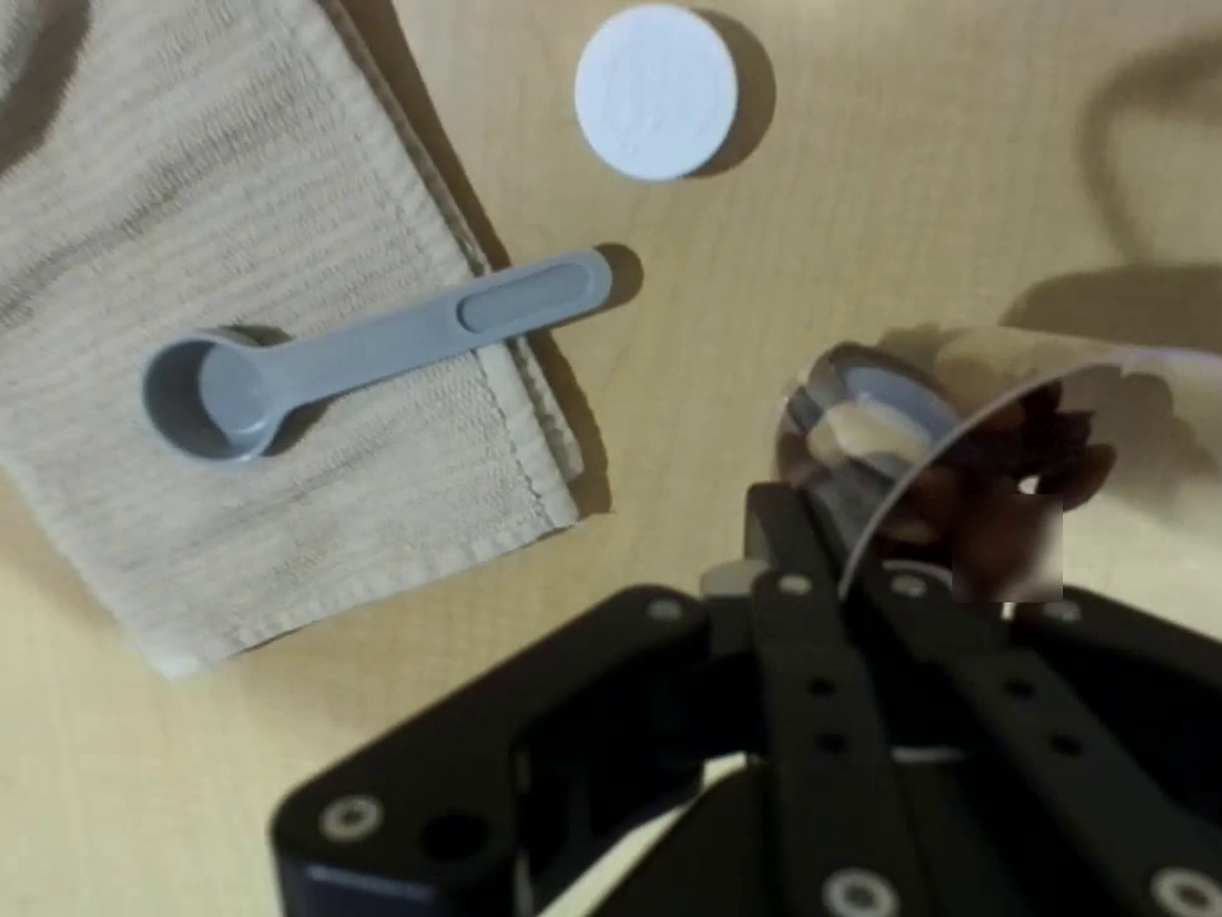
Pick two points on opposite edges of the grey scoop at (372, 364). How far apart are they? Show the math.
Real span ≈ 13.2 cm
Endpoints: (147, 413), (562, 323)
Apparent span = √((562 − 147)² + (413 − 323)²) = 425 px
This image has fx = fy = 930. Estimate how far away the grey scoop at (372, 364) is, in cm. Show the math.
Depth = focal length × real span ÷ apparent span = 930 × 13.2 ÷ 425 = 28.9 cm
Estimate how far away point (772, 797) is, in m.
0.081
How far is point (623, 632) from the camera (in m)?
0.116
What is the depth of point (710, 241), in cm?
28.1
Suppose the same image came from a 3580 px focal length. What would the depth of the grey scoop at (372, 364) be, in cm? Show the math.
Depth = focal length × real span ÷ apparent span = 3580 × 13.2 ÷ 425 = 111.2 cm
